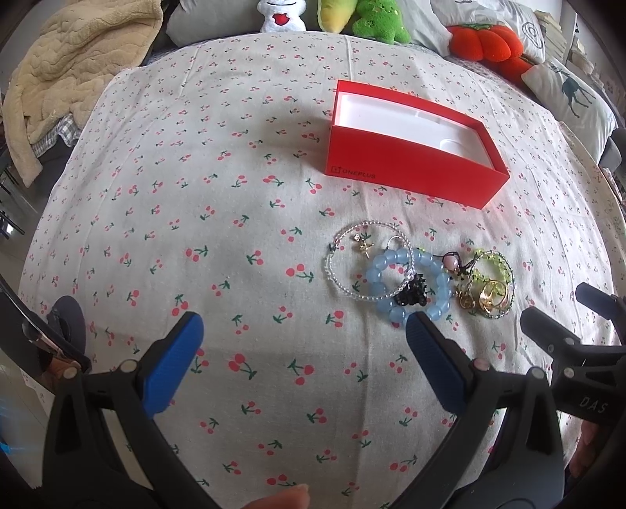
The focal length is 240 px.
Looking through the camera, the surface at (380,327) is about 14.9 cm away.
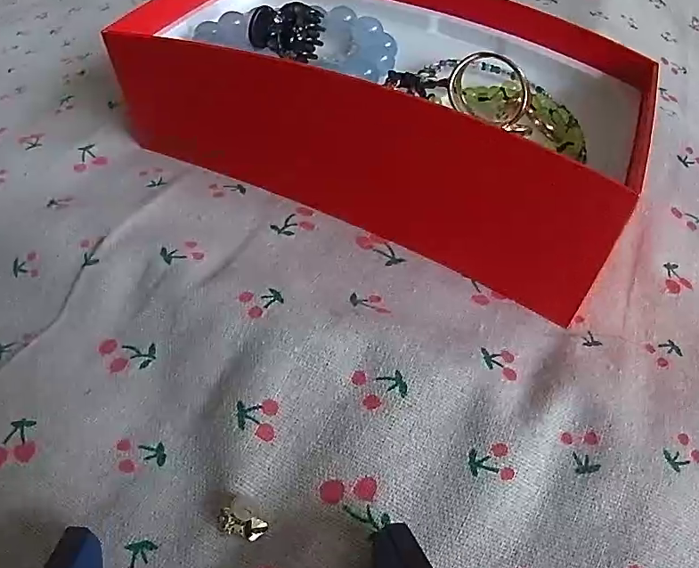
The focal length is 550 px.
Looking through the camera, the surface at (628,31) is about 28.8 cm away.
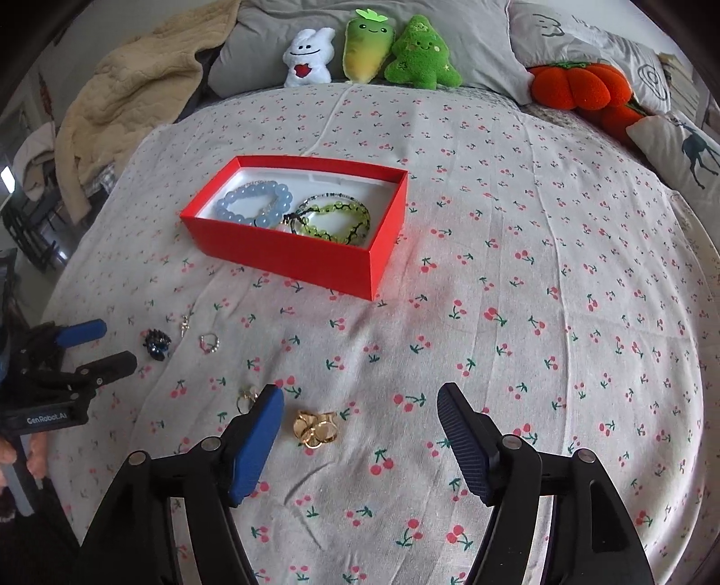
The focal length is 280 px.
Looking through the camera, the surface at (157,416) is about 15.8 cm away.
